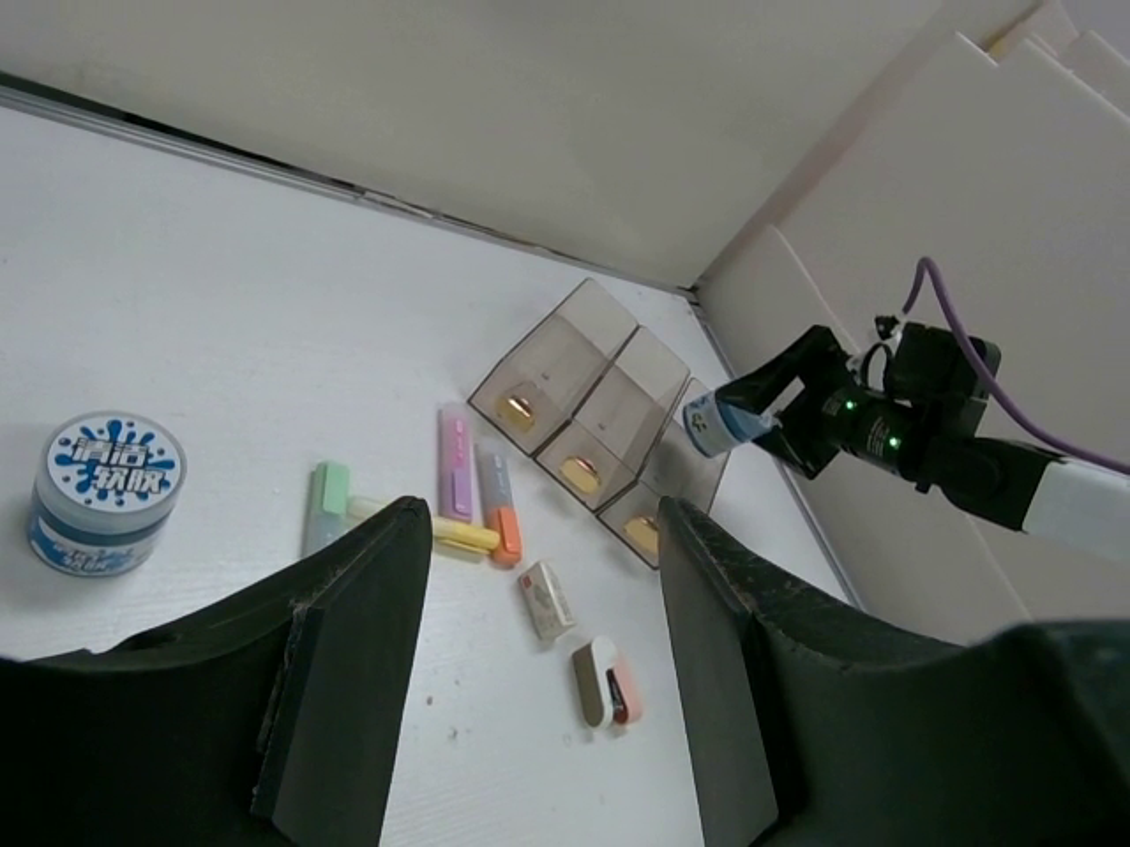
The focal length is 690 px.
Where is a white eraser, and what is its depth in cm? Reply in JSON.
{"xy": [539, 583], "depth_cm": 53.0}
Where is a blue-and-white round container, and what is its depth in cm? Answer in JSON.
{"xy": [112, 466], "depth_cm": 34.6}
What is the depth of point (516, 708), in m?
0.482
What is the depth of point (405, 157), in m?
0.736
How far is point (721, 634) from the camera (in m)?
0.087
